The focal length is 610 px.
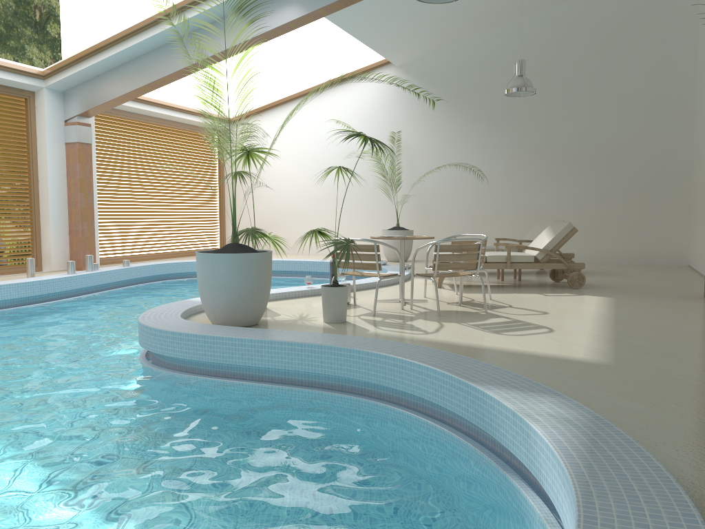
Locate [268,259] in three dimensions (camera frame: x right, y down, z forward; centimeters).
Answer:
(-72, -4, 526)

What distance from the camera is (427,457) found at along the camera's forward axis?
121 inches

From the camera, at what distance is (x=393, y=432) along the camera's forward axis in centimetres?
344

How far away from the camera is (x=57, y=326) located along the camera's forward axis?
6.69 m

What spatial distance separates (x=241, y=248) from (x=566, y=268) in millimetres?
4605

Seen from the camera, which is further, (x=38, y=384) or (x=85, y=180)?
(x=85, y=180)

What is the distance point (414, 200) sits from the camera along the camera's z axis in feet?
43.5

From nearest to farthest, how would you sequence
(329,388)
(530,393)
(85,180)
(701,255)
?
(530,393) → (329,388) → (701,255) → (85,180)

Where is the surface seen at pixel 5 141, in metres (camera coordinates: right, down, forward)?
(-5.66, -2.00, 9.95)

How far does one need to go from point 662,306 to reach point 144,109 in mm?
10073

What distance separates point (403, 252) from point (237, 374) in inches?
107

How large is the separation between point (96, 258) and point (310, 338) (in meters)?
8.14

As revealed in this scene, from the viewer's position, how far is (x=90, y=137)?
1060cm

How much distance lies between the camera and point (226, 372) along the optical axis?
4604 millimetres

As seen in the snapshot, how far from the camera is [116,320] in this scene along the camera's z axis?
708cm

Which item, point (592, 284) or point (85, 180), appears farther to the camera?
point (85, 180)

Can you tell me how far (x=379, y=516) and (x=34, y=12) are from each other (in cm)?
2239

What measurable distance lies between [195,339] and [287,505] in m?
2.24

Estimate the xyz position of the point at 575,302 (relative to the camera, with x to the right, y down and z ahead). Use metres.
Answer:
(2.46, 0.41, 6.71)

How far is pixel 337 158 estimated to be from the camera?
13906 millimetres

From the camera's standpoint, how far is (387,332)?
5008 mm

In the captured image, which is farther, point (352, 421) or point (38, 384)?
point (38, 384)

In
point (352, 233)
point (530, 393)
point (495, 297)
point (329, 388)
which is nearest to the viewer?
point (530, 393)
